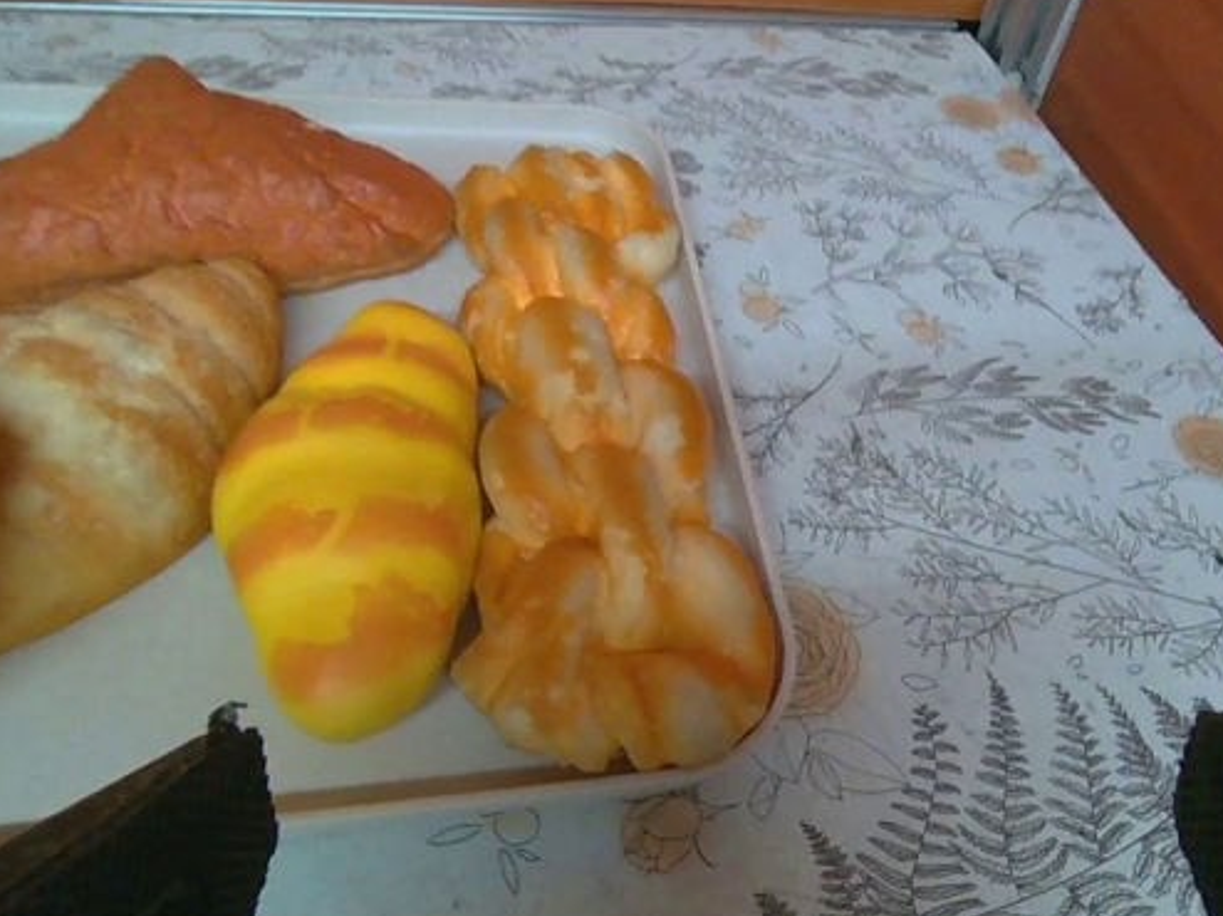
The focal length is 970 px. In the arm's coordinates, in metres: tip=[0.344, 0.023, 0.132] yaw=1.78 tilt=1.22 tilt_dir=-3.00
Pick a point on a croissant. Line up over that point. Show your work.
Croissant: at (85, 451)
Spot straight below the gripper: below the image
Error right in the image ≈ -0.126 m
Error up in the image ≈ 0.100 m
Image right, in the arm's axes = (cos(yaw), sin(yaw)) = (cos(1.78), sin(1.78)) = (-0.208, 0.978)
Image up, in the arm's axes = (-sin(yaw), cos(yaw)) = (-0.978, -0.208)
Move = error right · image right + error up · image up = -0.126 · (-0.208, 0.978) + 0.100 · (-0.978, -0.208) = (-0.072, -0.144) m
Target = tip + move = (0.344, 0.023) + (-0.072, -0.144) = (0.272, -0.121) m
Distance to move = √((-0.072)² + (-0.144)²) = 0.161 m
Lined up before moving (within 0.02 m)? 0.161 ≥ 0.02, so no
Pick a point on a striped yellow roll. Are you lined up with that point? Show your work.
Striped yellow roll: at (352, 516)
Spot straight below the gripper: below the image
Error right in the image ≈ -0.067 m
Error up in the image ≈ 0.089 m
Image right, in the arm's axes = (cos(yaw), sin(yaw)) = (cos(1.78), sin(1.78)) = (-0.208, 0.978)
Image up, in the arm's axes = (-sin(yaw), cos(yaw)) = (-0.978, -0.208)
Move = error right · image right + error up · image up = -0.067 · (-0.208, 0.978) + 0.089 · (-0.978, -0.208) = (-0.073, -0.084) m
Target = tip + move = (0.344, 0.023) + (-0.073, -0.084) = (0.271, -0.061) m
Distance to move = √((-0.073)² + (-0.084)²) = 0.111 m
Lined up (within 0.02 m)? 0.111 ≥ 0.02, so no
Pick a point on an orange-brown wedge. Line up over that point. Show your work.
Orange-brown wedge: at (172, 191)
Spot straight below the gripper: below the image
Error right in the image ≈ -0.140 m
Error up in the image ≈ 0.193 m
Image right, in the arm's axes = (cos(yaw), sin(yaw)) = (cos(1.78), sin(1.78)) = (-0.208, 0.978)
Image up, in the arm's axes = (-sin(yaw), cos(yaw)) = (-0.978, -0.208)
Move = error right · image right + error up · image up = -0.140 · (-0.208, 0.978) + 0.193 · (-0.978, -0.208) = (-0.160, -0.177) m
Target = tip + move = (0.344, 0.023) + (-0.160, -0.177) = (0.184, -0.154) m
Distance to move = √((-0.160)² + (-0.177)²) = 0.239 m
Lined up before moving (within 0.02 m)? 0.239 ≥ 0.02, so no
